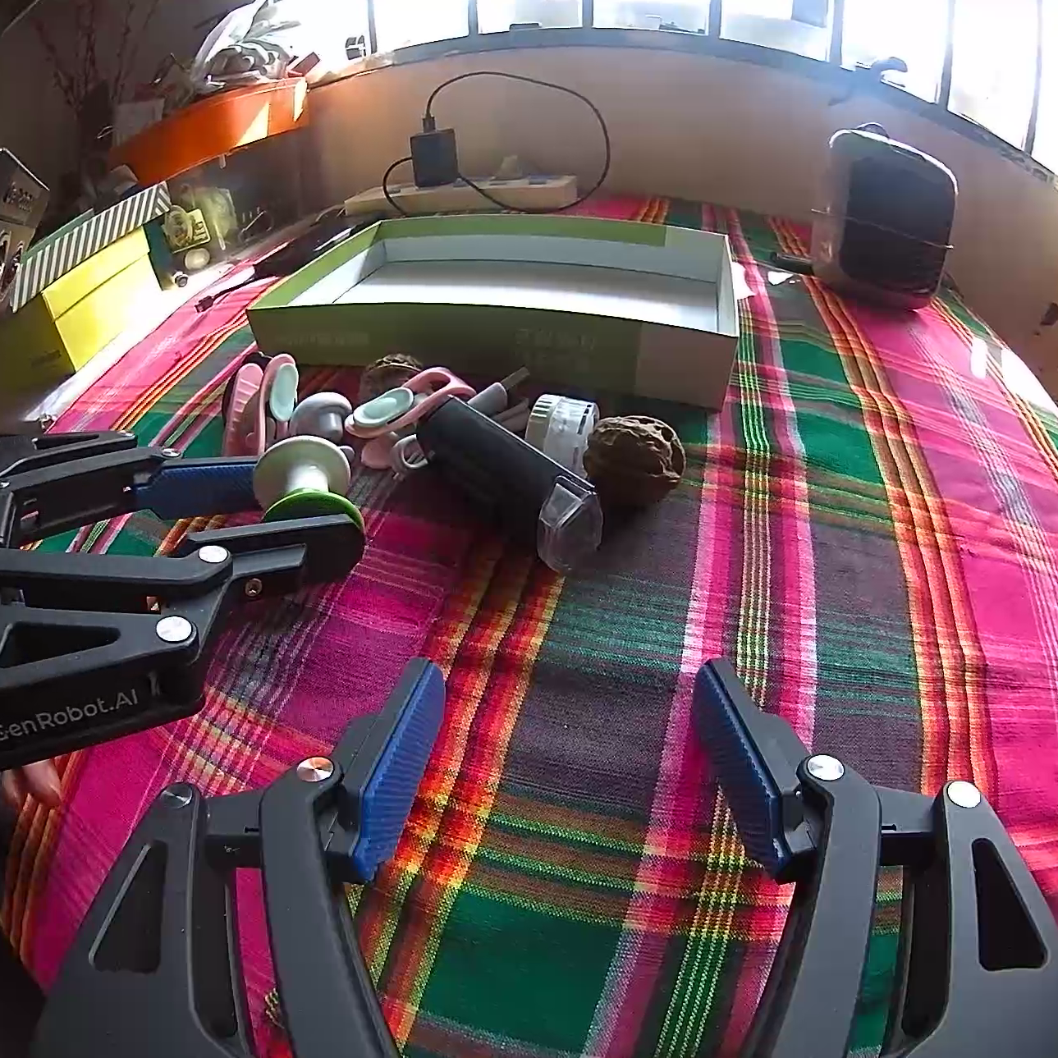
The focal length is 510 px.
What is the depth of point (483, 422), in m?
0.149
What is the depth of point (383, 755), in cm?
8.0
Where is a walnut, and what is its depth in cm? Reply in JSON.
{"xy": [634, 460], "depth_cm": 14.9}
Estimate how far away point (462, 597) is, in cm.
14.3
